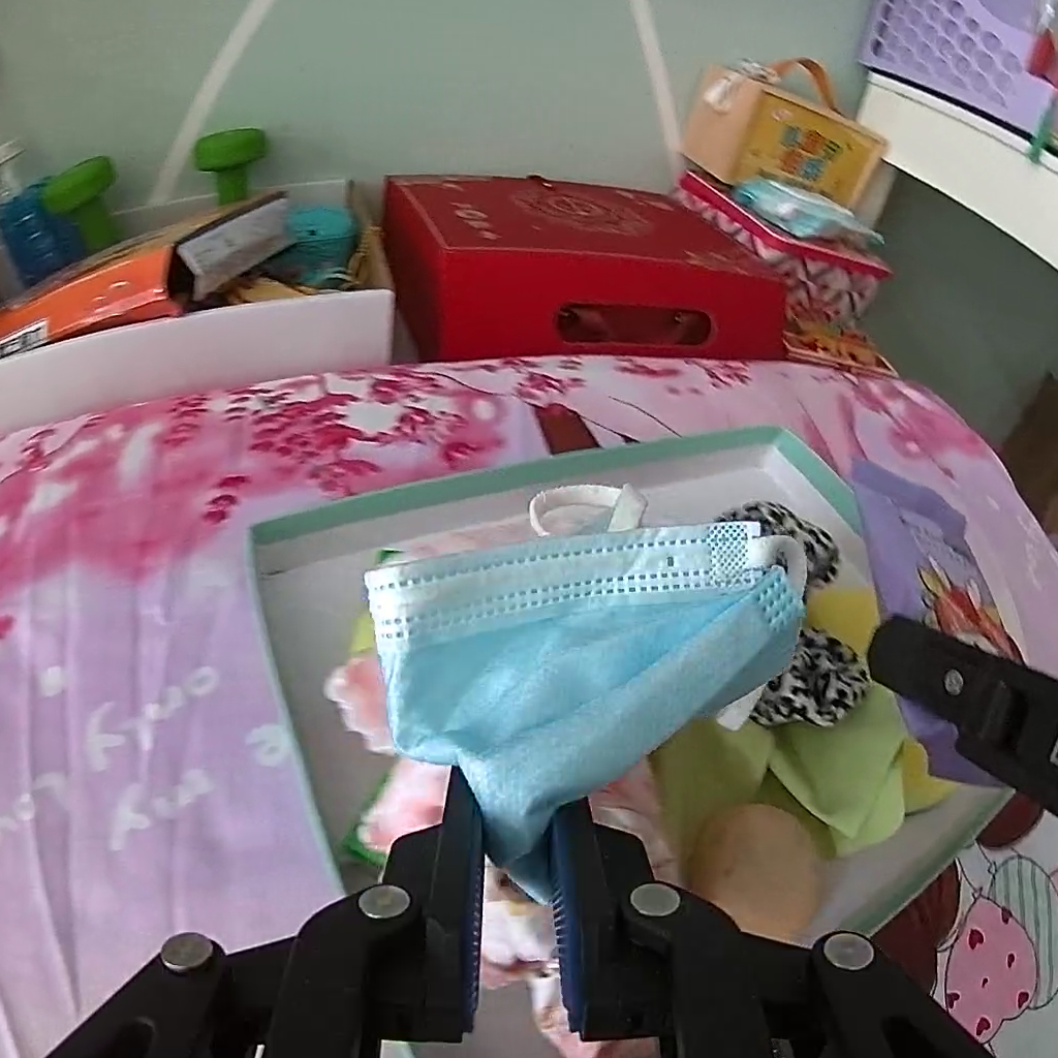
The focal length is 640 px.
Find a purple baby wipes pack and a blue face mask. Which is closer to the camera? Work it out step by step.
Purple baby wipes pack: at (925, 571), depth ≈ 15.0 cm
Blue face mask: at (540, 664), depth ≈ 11.4 cm
Depths: 11.4 < 15.0
Answer: blue face mask
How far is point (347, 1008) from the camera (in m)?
0.056
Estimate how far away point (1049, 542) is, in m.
0.374
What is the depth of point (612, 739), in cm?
10.5
